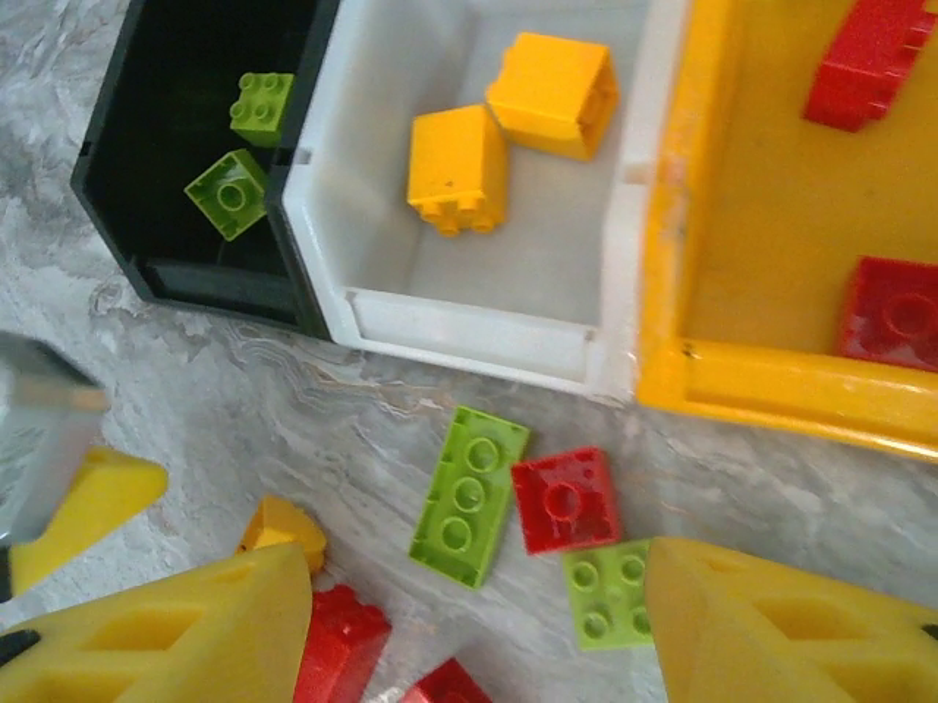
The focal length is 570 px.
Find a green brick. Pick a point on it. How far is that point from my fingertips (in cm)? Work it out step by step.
Where the fingertips would meet: pixel (477, 568), depth: about 9.3 cm
Green brick: pixel (458, 535), depth: about 22.2 cm
Ahead = object depth - fingertip depth = 22.2 - 9.3 = 12.9 cm
Right of the fingertips: about -0.6 cm
Down from the fingertips: about 3.6 cm
Straight-line distance = sqrt(ahead^2 + right^2 + down^2) = sqrt(12.9^2 + (-0.6)^2 + 3.6^2) = 13.4 cm
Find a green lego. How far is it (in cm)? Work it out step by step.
Location: (226, 191)
Opposite edges: (211, 166), (256, 220)
Apparent span = sqrt((256 - 211)^2 + (220 - 166)^2) = 70 px
Physical span: about 3.3 cm
Distance from the camera = focal length * physical span / apparent span = 570 * 3.3 / 70 = 26.9 cm
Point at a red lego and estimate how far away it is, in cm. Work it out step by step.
Location: (871, 57)
Opposite edges: (834, 42), (904, 80)
Apparent span = sqrt((904 - 834)^2 + (80 - 42)^2) = 80 px
Physical span: about 2.4 cm
Distance from the camera = focal length * physical span / apparent span = 570 * 2.4 / 80 = 17.1 cm
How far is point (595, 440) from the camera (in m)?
0.22
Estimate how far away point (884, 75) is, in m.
0.17
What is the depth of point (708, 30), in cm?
15.0
